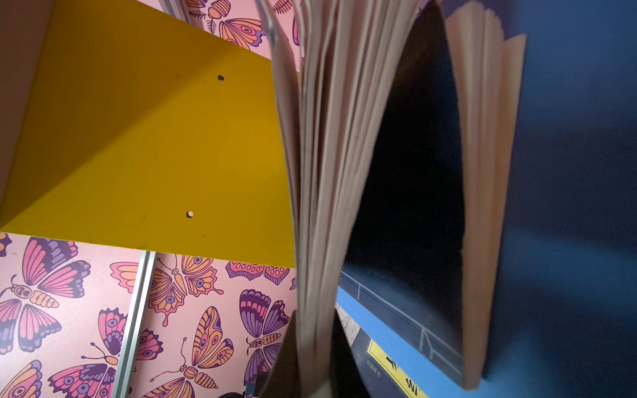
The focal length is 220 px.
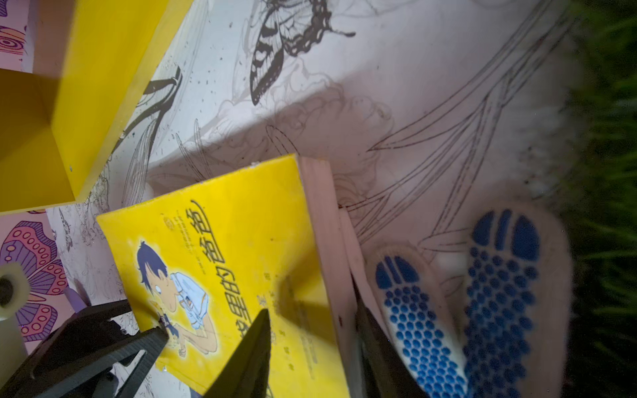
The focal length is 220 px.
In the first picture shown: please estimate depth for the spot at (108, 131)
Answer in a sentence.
I'd say 0.191 metres.
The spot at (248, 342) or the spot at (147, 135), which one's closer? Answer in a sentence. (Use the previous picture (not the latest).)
That's the spot at (147, 135).
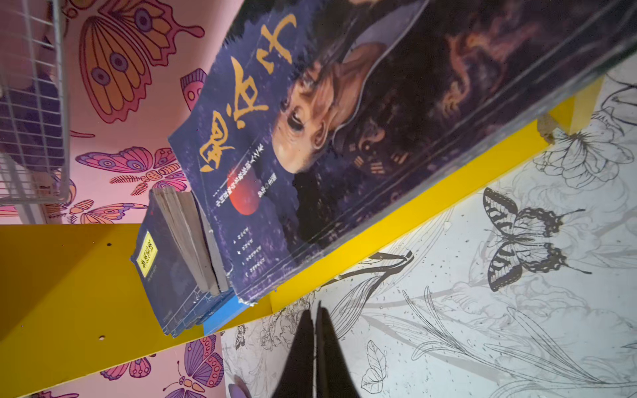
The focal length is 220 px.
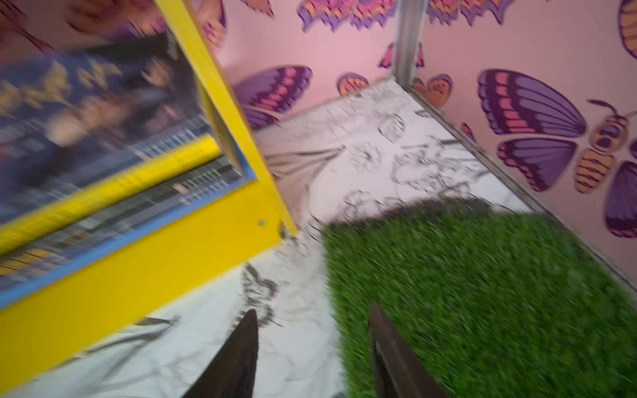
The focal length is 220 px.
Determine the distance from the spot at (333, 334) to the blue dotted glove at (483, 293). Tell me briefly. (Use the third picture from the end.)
About 0.054 metres.
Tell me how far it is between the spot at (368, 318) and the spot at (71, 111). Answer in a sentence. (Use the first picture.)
They're about 0.273 metres apart.
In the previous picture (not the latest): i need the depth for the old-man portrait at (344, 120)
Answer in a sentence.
I'd say 0.102 metres.
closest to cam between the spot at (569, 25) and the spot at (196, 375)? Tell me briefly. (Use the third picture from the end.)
The spot at (569, 25), it seems.
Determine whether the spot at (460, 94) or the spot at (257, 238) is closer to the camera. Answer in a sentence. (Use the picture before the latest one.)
The spot at (460, 94) is closer to the camera.
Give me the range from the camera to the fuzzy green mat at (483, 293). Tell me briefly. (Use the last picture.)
About 0.219 metres from the camera.
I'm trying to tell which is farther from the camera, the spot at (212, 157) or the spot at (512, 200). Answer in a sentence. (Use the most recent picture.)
The spot at (512, 200) is further.
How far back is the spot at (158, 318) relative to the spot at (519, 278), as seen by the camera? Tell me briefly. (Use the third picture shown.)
0.140 metres behind.
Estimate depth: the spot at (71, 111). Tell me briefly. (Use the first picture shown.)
About 0.183 metres.
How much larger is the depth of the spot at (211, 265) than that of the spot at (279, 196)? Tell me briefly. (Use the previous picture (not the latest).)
Looks like 0.122 metres.
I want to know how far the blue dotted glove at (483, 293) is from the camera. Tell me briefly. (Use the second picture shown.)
Close to 0.077 metres.
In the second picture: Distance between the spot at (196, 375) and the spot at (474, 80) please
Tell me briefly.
Looks like 0.236 metres.
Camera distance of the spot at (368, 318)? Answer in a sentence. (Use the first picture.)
I'd estimate 0.142 metres.
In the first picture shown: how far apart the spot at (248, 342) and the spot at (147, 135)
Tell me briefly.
approx 0.652 metres
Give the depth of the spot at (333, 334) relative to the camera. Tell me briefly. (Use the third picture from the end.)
0.085 metres from the camera.
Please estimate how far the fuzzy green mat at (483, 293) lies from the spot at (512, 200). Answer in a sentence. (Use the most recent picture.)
My estimate is 0.138 metres.
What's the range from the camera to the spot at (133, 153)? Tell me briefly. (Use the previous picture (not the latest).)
Looks like 0.442 metres.
